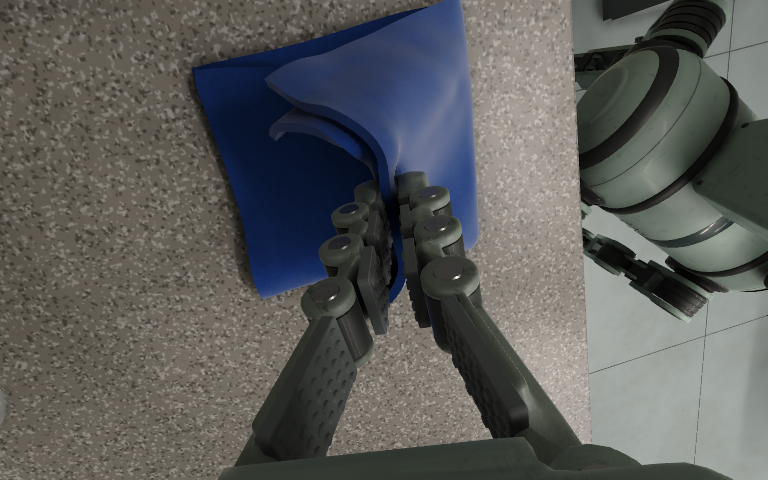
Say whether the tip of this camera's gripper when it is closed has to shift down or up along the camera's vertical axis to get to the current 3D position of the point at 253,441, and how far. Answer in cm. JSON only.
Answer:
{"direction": "down", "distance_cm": 4.9}

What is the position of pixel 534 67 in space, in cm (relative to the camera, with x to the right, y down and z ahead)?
(11.0, -12.6, 26.3)

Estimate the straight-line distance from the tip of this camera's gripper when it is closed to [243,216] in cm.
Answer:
14.4

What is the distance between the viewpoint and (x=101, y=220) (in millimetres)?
247

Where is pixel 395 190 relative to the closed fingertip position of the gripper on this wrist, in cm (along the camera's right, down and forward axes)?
(0.0, -1.1, 0.3)

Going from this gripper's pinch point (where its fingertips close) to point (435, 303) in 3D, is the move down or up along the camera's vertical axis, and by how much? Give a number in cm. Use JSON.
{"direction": "down", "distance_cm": 2.5}

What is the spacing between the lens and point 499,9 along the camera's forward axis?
9.74 inches

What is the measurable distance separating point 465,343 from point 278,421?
0.039 metres

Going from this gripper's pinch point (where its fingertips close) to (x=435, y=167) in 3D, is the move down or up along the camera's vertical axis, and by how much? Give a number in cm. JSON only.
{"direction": "up", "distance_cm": 3.5}

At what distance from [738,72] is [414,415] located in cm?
172.8

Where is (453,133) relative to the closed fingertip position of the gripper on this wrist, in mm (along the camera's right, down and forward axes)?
(39, -57, 75)

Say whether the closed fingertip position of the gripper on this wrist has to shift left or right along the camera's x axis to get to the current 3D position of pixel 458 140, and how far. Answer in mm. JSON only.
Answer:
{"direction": "right", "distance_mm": 43}

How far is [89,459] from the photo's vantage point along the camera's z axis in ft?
0.988

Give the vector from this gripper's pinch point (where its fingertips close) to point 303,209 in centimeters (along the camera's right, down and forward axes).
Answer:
(-6.2, -1.2, 10.8)

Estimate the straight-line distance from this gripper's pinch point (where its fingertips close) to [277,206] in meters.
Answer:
0.133

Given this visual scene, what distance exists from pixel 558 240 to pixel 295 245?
221mm

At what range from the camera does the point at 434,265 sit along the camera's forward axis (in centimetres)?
9.5

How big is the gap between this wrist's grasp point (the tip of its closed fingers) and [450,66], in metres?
0.107

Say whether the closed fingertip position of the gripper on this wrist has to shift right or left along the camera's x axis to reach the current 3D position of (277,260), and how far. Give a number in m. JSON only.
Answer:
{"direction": "left", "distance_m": 0.081}

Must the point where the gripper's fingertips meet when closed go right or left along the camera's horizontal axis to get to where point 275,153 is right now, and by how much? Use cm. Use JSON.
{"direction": "left", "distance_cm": 7.8}
